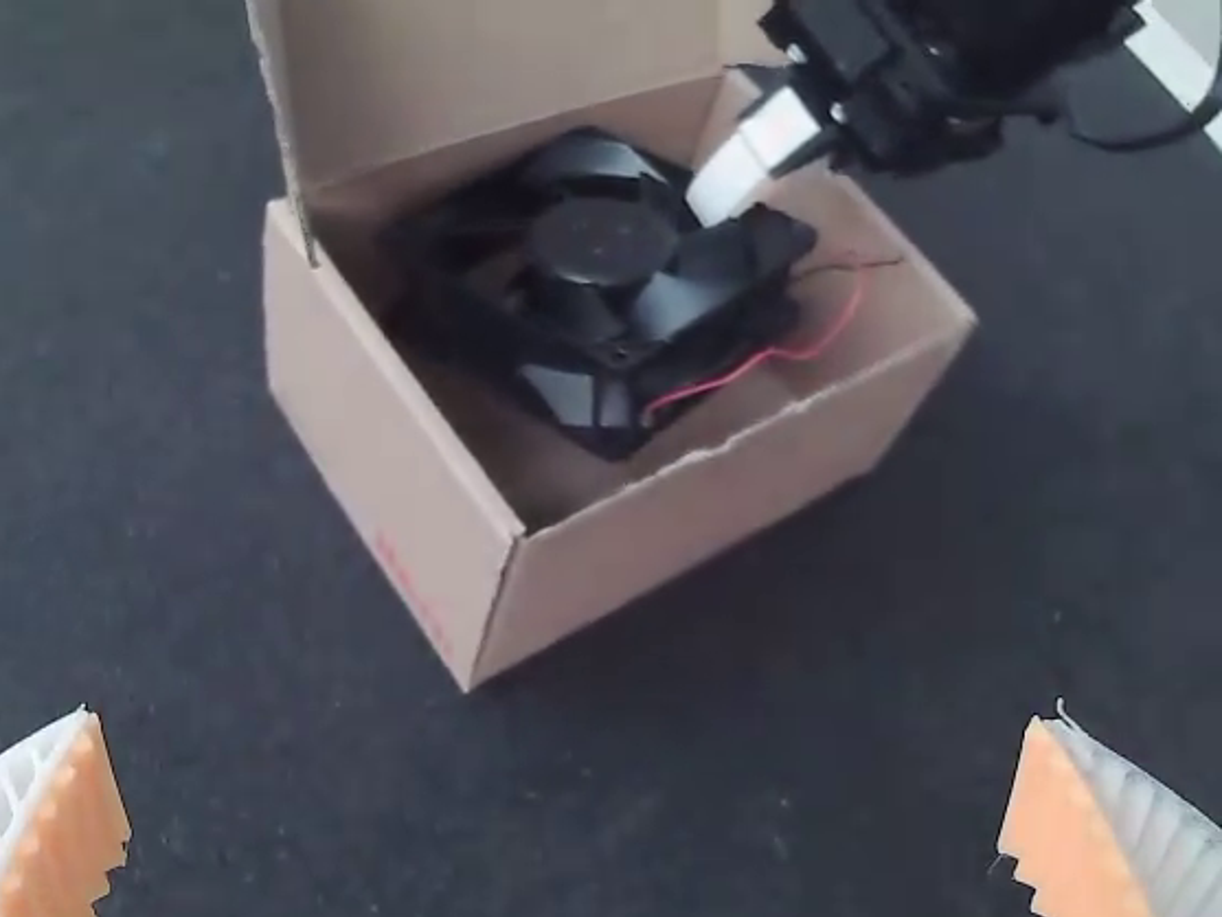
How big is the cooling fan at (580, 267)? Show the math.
Physical span: about 10.2 cm
Opposite edges: (454, 193), (737, 360)
Apparent span = sqrt((737 - 454)^2 + (360 - 193)^2) = 329 px
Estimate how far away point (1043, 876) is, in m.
0.117
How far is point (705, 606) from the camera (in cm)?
39.6
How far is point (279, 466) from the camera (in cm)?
38.4
